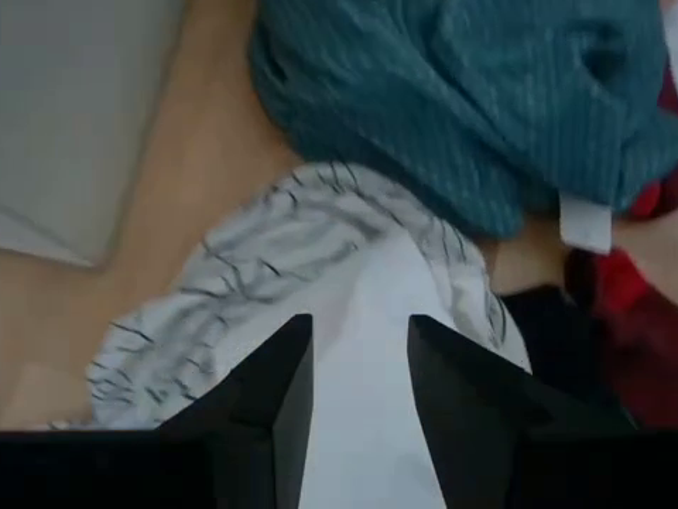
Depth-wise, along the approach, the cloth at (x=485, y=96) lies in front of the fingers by 142 millimeters.
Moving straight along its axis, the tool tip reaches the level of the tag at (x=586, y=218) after 186 millimeters.
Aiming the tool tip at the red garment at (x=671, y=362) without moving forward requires 187 millimeters right and 86 millimeters down.
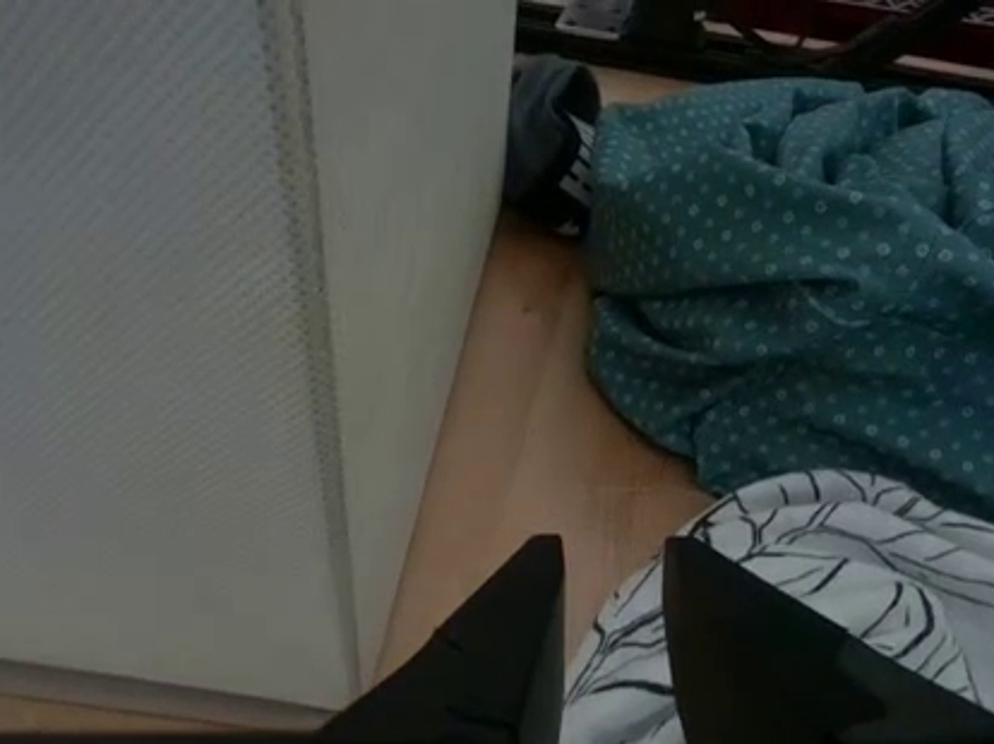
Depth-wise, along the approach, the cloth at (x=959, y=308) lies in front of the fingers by 121 millimeters.
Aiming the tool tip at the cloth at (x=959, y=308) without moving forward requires 106 millimeters right and 16 millimeters up.
